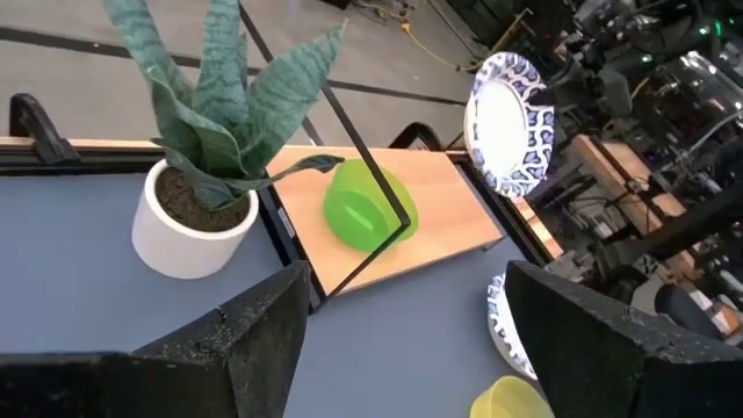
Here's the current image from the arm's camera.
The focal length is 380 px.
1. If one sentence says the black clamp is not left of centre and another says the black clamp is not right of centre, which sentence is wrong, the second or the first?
the first
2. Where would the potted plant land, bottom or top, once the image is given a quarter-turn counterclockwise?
bottom
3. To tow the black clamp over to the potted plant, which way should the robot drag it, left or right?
right
